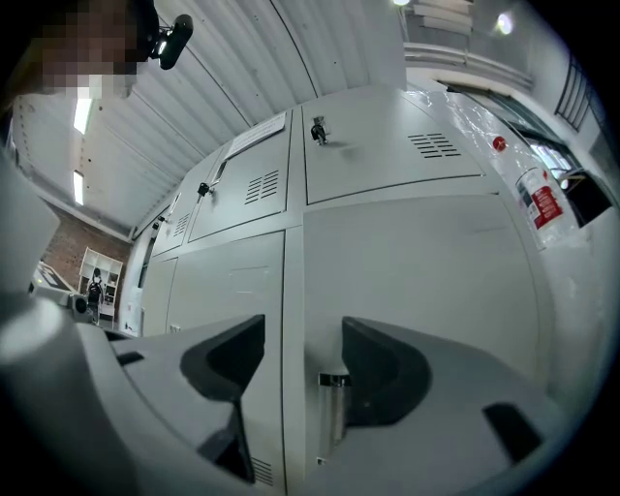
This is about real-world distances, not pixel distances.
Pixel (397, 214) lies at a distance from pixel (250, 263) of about 187 millimetres.
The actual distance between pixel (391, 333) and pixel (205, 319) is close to 238 millimetres.
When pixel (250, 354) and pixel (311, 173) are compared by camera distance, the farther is pixel (311, 173).
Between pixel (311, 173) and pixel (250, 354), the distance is 226 millimetres.
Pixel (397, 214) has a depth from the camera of 139 millimetres.
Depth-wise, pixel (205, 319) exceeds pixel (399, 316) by 79 millimetres.
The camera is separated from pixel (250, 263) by 189 millimetres.
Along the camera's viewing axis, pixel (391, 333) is 61 millimetres out.
